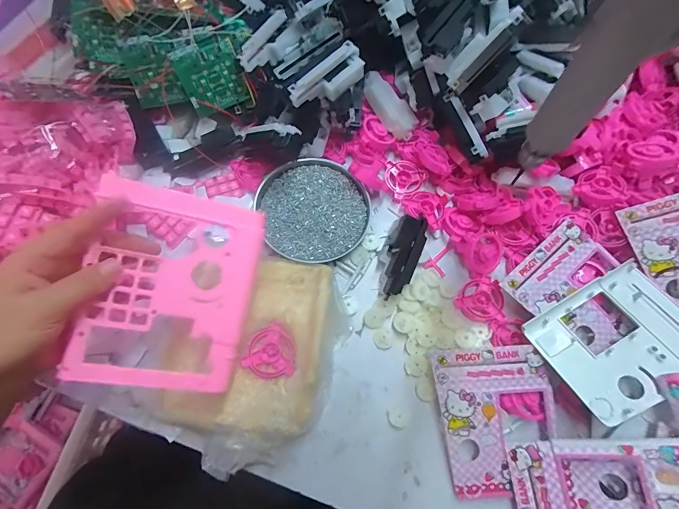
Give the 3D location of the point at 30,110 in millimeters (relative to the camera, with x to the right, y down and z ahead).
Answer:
(-325, -152, 380)

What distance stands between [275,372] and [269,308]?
0.066m

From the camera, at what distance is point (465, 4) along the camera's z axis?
417 millimetres

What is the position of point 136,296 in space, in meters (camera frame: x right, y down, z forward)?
(-0.162, 0.034, 0.289)

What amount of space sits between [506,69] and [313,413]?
0.432m

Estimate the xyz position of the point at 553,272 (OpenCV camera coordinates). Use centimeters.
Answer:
(23.5, 2.0, 39.7)

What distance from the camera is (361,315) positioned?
0.415 m

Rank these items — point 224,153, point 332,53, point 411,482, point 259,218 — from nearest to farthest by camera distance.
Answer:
1. point 259,218
2. point 411,482
3. point 332,53
4. point 224,153

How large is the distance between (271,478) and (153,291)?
21.8 centimetres

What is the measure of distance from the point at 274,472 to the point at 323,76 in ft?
1.379

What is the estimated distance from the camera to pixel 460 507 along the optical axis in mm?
353

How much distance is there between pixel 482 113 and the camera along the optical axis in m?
0.412

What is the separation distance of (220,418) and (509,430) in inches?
11.50

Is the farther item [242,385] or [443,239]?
[443,239]

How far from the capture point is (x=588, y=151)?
43.1cm

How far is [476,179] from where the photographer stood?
1.510 feet

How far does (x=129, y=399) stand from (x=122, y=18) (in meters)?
0.411

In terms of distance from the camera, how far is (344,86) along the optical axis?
41.7cm

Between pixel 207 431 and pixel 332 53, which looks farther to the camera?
pixel 332 53

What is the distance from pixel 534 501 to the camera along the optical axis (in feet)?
1.114

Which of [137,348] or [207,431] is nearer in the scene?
[207,431]

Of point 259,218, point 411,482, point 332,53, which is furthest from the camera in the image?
point 332,53

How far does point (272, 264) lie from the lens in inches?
15.93
